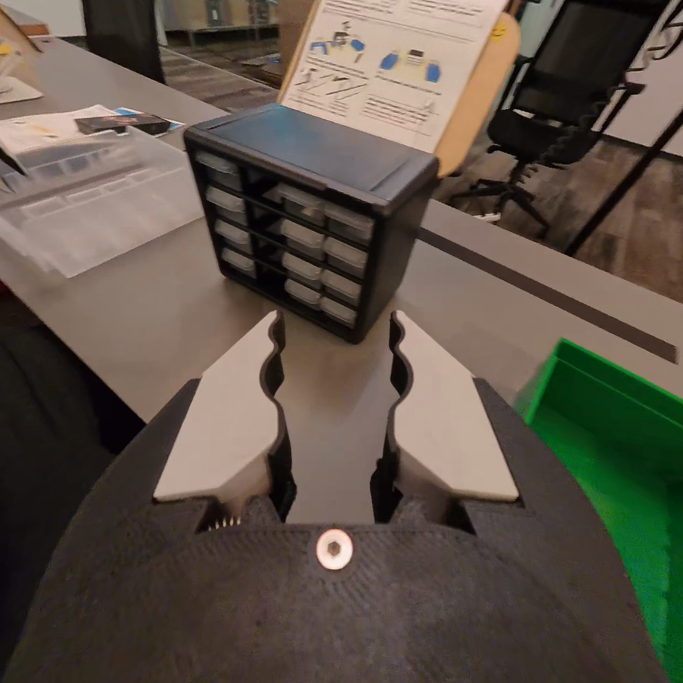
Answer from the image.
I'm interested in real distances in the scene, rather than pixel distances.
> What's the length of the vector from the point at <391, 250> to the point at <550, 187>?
roughly 2947 millimetres
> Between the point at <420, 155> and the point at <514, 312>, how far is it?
roughly 316 millimetres
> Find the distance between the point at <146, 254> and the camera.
roughly 521 millimetres
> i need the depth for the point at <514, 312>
roughly 525 millimetres
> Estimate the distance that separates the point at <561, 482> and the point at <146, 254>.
roughly 626 millimetres
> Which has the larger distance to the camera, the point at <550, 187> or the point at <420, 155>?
the point at <550, 187>
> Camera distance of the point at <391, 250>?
roughly 341 millimetres
